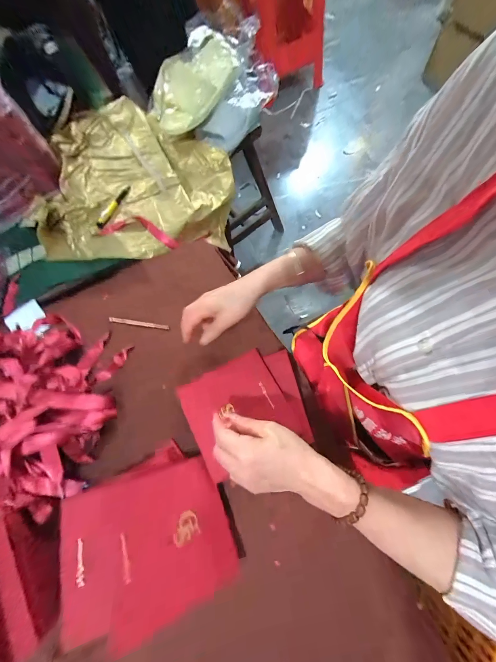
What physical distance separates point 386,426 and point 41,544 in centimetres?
50.5

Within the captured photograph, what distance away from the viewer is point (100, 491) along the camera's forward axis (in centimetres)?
33.0

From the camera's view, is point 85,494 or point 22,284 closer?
point 85,494

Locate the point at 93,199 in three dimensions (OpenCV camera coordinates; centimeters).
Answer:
(-34.8, -29.6, 56.0)

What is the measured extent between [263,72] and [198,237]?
52.1cm

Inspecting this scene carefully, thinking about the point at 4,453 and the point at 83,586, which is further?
the point at 4,453

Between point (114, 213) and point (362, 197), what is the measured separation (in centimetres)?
52.2

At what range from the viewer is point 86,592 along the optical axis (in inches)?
11.06

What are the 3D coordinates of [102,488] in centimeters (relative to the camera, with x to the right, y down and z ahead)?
(-19.4, 20.9, 33.3)

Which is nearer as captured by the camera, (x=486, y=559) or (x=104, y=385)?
(x=486, y=559)

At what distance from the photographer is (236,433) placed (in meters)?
0.269

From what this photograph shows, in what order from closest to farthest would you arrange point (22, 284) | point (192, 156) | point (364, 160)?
point (22, 284) → point (192, 156) → point (364, 160)

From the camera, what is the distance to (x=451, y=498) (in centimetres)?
25.6

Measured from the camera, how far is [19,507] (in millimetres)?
341

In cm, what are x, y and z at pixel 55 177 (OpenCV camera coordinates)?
(-45.0, -35.8, 58.1)

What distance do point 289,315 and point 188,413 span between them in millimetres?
676

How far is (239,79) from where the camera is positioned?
2.124 feet

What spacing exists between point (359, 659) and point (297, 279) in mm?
448

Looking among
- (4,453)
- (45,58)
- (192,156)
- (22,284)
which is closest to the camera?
(4,453)

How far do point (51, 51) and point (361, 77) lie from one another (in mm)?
1582

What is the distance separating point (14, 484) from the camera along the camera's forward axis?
346 millimetres

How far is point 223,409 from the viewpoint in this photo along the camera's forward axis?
1.179ft

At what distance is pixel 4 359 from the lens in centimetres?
43.1
